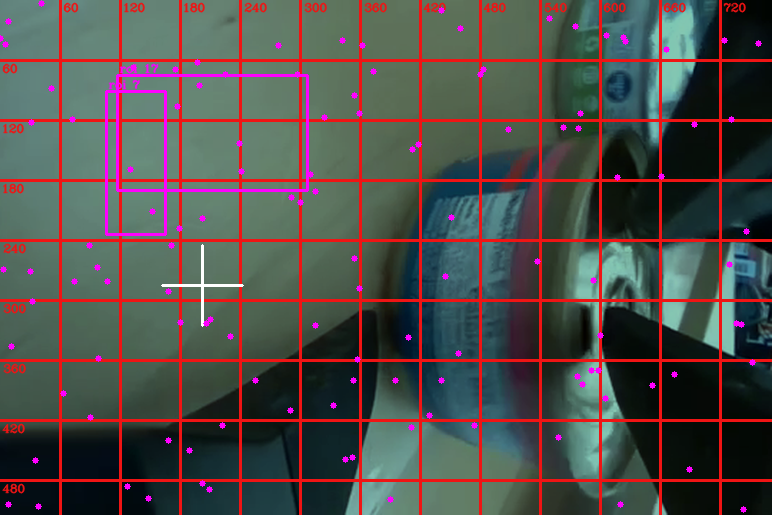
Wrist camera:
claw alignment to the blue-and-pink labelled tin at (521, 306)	0.6 centimeters right and 1.2 centimeters up
